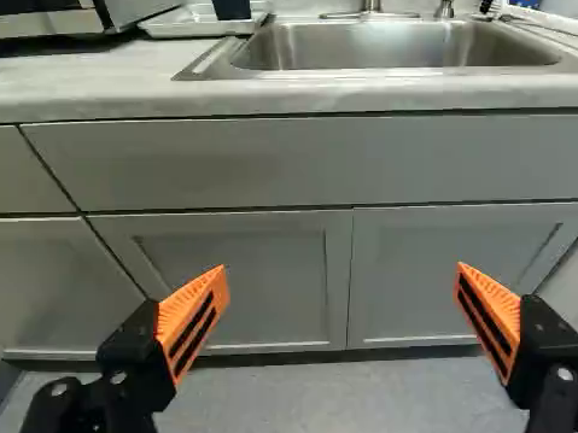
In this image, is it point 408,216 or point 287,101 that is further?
point 408,216

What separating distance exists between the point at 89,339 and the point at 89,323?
7.8cm

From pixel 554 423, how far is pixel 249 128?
1.364 ft

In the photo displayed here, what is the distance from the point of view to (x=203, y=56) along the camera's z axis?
0.51 meters

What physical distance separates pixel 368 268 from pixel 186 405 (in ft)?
1.98

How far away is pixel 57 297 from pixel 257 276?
0.45 m

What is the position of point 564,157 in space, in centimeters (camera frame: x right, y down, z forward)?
(43.7, -9.4, 39.1)

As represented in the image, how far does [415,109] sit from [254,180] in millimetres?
270

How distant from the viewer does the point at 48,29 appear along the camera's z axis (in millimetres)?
527

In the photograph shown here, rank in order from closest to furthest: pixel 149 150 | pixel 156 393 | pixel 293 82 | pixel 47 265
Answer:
pixel 156 393 < pixel 293 82 < pixel 149 150 < pixel 47 265

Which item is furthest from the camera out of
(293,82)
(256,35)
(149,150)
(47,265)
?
(47,265)

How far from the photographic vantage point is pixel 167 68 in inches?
19.02

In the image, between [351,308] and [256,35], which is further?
[351,308]

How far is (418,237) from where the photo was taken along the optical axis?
1.735ft

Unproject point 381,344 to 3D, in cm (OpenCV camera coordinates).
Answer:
(25.0, 34.5, 75.7)

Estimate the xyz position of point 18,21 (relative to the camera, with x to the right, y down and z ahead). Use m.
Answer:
(-0.431, -0.315, 0.517)

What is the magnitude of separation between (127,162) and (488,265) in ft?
2.28

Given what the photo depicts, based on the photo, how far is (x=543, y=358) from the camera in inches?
3.76

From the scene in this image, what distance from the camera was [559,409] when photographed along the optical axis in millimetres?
81

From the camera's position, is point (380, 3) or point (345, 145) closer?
point (345, 145)

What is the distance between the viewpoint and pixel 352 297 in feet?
2.15

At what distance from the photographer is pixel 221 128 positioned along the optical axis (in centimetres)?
42.7

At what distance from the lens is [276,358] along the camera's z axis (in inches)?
33.71
